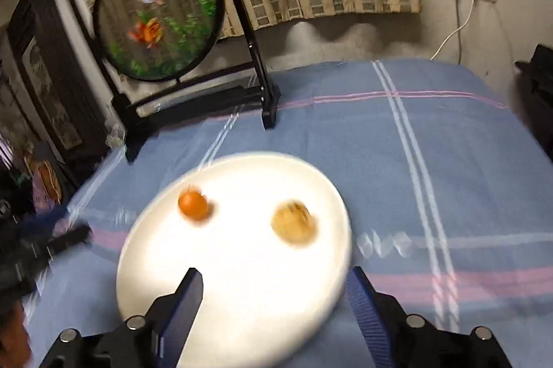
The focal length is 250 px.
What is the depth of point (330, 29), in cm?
81.8
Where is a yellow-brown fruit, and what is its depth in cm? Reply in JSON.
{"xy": [293, 223], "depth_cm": 21.9}
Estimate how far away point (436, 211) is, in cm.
21.4
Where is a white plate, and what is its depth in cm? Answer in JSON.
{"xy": [238, 309], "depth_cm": 21.3}
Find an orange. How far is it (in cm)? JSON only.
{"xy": [194, 204], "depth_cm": 28.7}
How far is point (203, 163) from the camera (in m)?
0.402
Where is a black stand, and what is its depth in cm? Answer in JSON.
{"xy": [160, 20], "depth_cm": 33.9}
